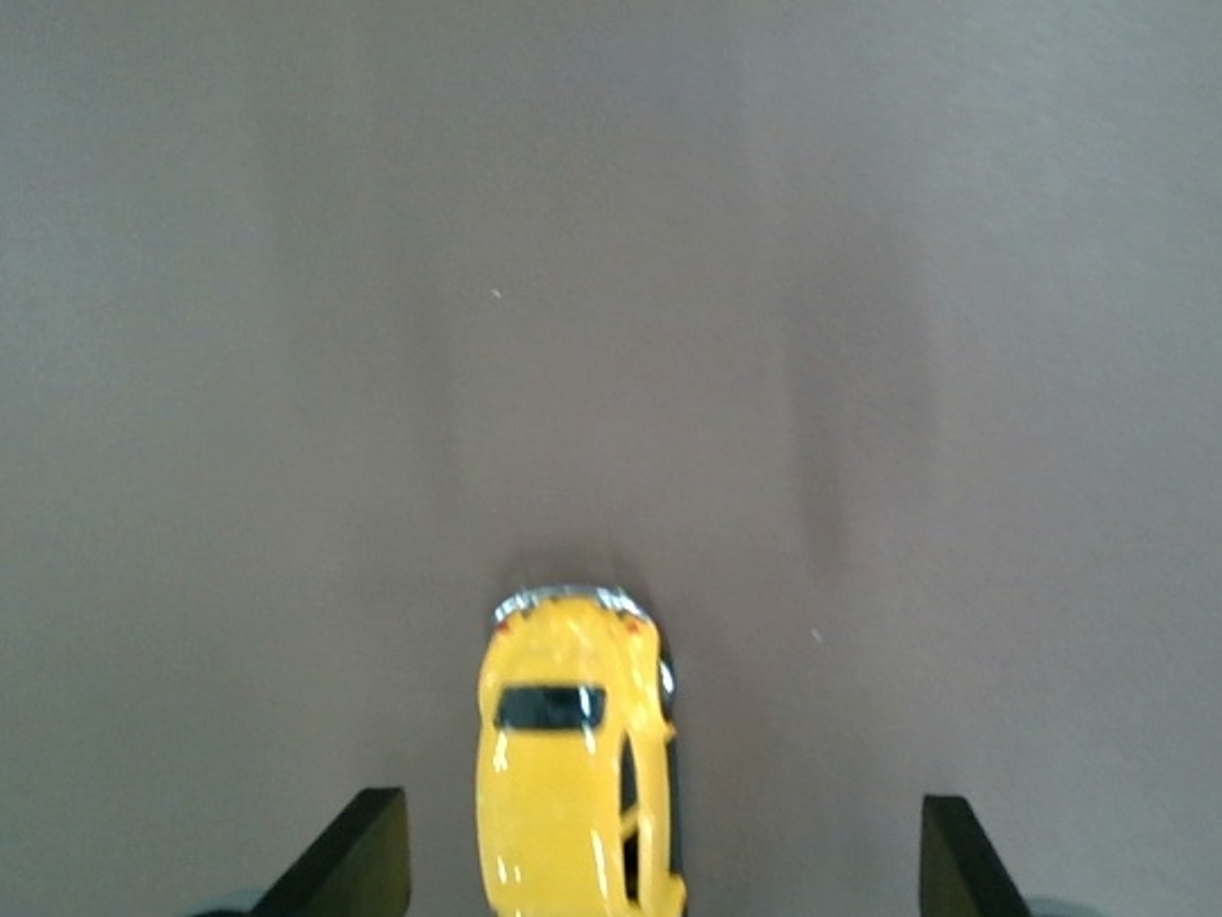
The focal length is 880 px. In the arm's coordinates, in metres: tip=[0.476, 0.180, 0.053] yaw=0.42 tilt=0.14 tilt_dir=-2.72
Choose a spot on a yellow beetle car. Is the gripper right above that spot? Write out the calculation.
Yellow beetle car: at (584, 888)
Spot straight below the gripper: (720, 698)
Error right in the image ≈ -0.026 m
Error up in the image ≈ -0.032 m
Image right, in the arm's axes = (cos(yaw), sin(yaw)) = (cos(0.42), sin(0.42)) = (0.913, 0.408)
Image up, in the arm's axes = (-sin(yaw), cos(yaw)) = (-0.408, 0.913)
Move = error right × image right + error up × image up = -0.026 × (0.913, 0.408) + (-0.032) × (-0.408, 0.913) = (-0.011, -0.040) m
Target = tip + move = (0.476, 0.180) + (-0.011, -0.040) = (0.465, 0.140) m
Length of the move = √((-0.011)² + (-0.040)²) = 0.041 m
Lined up (within 0.02 m)? 0.041 ≥ 0.02, so no
